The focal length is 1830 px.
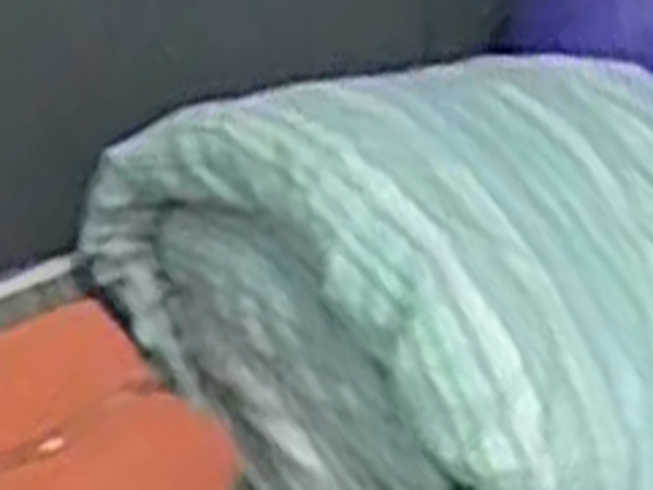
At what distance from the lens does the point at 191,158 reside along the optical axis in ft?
3.826

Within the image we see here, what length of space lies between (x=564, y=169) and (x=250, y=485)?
10.93 inches

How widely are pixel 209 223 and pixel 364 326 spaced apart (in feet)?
0.651

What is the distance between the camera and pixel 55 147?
1444 mm

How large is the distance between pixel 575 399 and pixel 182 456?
0.263m

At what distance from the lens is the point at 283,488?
1.132m

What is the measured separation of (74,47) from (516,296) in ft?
1.646

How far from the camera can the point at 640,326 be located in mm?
1071

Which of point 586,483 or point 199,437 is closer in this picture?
point 586,483

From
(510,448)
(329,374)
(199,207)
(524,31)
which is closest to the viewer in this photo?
(510,448)

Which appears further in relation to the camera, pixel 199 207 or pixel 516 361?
pixel 199 207

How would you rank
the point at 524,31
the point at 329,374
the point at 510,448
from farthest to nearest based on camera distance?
1. the point at 524,31
2. the point at 329,374
3. the point at 510,448

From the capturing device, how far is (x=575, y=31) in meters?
1.379

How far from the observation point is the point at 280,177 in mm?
1071

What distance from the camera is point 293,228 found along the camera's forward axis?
3.487ft

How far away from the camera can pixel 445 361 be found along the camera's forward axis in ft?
3.176

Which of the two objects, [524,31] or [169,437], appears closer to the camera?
[169,437]

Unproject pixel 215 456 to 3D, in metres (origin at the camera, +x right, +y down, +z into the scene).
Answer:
(-0.069, 0.133, 1.145)

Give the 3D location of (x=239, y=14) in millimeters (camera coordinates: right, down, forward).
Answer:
(-69, -181, 1450)

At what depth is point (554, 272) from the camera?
1057mm

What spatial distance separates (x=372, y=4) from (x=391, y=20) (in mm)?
24

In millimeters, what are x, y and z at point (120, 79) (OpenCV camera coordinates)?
(-162, -130, 1441)

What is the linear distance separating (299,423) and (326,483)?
0.041m
